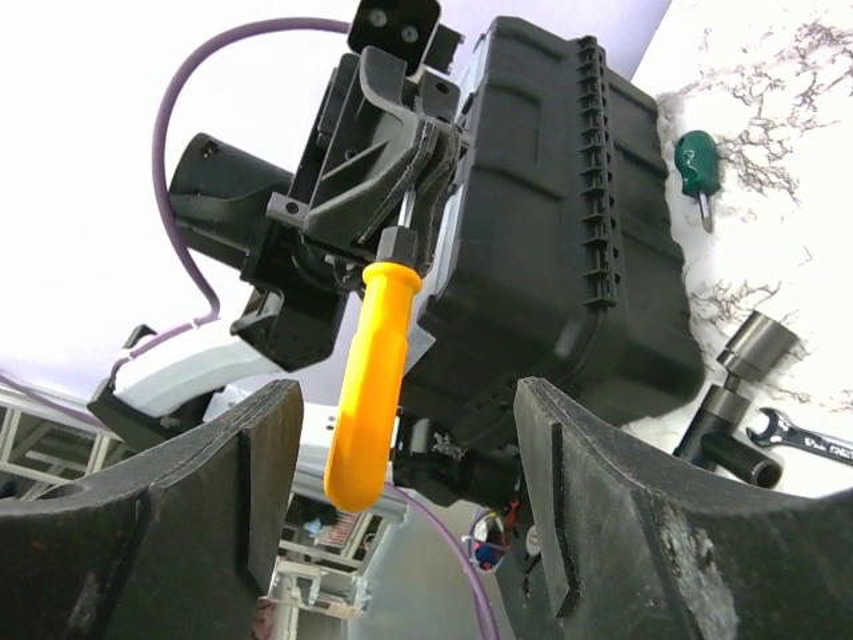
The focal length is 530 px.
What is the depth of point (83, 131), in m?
0.66
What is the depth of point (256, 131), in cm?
69.0
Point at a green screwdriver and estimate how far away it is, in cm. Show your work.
Position in the image: (697, 159)
Opposite edges: (694, 131), (701, 222)
Apparent size = sqrt((701 - 694)^2 + (222 - 131)^2) = 91 px
True size: about 8.1 cm
Depth = focal length * true size / apparent size = 530 * 8.1 / 91 = 47.2 cm
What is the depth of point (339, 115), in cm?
24.0
